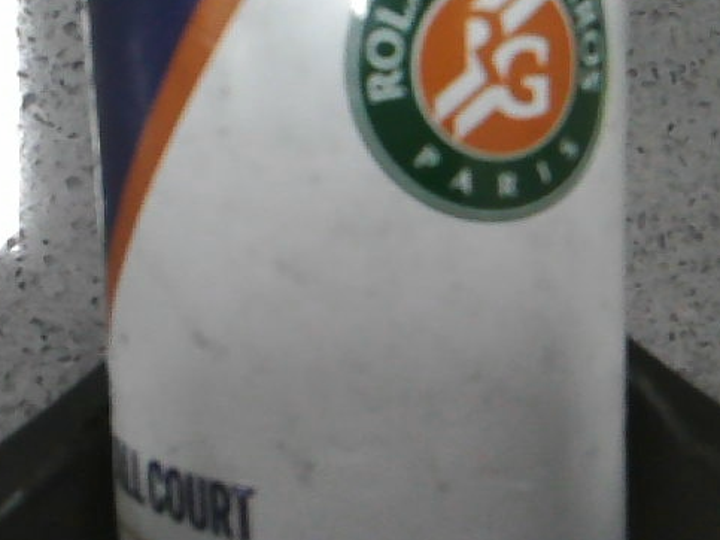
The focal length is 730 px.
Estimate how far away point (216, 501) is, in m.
0.07
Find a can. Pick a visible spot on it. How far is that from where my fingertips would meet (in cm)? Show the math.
Where the fingertips would meet: pixel (373, 376), depth ≈ 11.7 cm
Can: pixel (357, 35), depth ≈ 8.0 cm
Ahead = object depth − fingertip depth = 8.0 − 11.7 = -3.7 cm
Right of the fingertips ≈ -0.3 cm
Down from the fingertips ≈ -4.7 cm
Straight-line distance = √(ahead² + right² + down²) = √((-3.7)² + (-0.3)² + (-4.7)²) = 6.0 cm
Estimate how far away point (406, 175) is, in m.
0.08
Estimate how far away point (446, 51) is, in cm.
8.2
